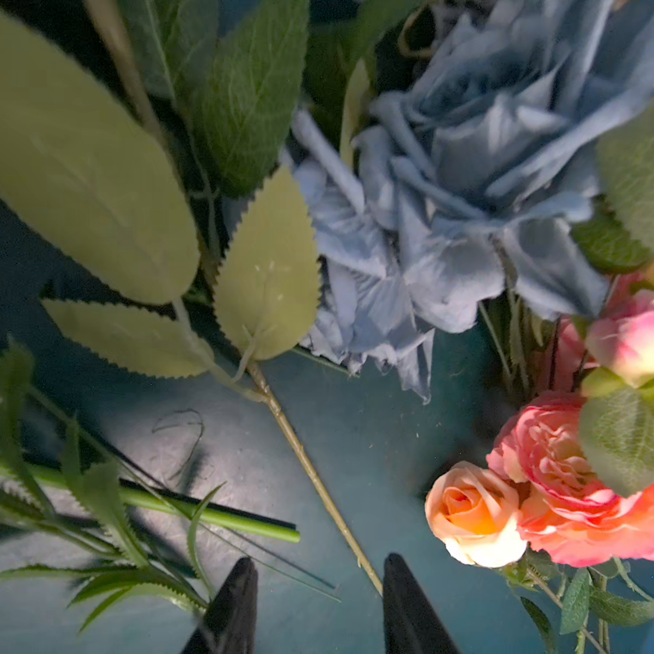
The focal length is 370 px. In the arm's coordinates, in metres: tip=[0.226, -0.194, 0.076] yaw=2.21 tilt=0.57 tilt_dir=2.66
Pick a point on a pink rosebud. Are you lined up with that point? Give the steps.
Pink rosebud: at (640, 341)
Going straight down, the gripper lands at: (242, 452)
Gap right in the picture ≈ 0.088 m
Gap up in the picture ≈ 0.049 m
Picture right, in the arm's axes = (cos(yaw), sin(yaw)) = (cos(2.21), sin(2.21)) = (-0.597, 0.803)
Picture up, in the arm's axes = (-sin(yaw), cos(yaw)) = (-0.803, -0.597)
Move = gap right × picture right + gap up × picture up = 0.088 × (-0.597, 0.803) + 0.049 × (-0.803, -0.597) = (-0.092, 0.041) m
Target = tip + move = (0.226, -0.194) + (-0.092, 0.041) = (0.134, -0.153) m
Distance to move = √((-0.092)² + 0.041²) = 0.101 m
Lined up (within 0.02 m)? 0.101 ≥ 0.02, so no
